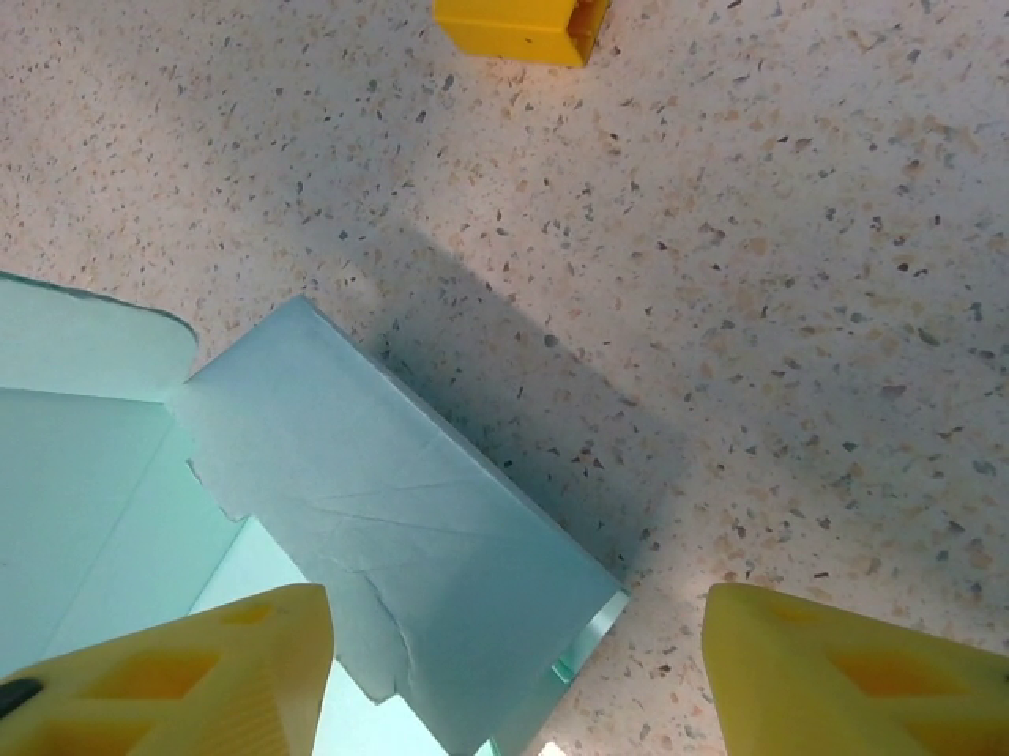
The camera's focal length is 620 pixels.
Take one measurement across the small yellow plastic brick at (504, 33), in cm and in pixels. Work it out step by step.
Real size ≈ 4.0 cm
Endpoints: (446, 33), (598, 33)
Size in the image = 598 − 446 = 152 px
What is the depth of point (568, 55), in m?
0.148
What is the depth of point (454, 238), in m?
0.164
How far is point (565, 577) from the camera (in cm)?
10.6
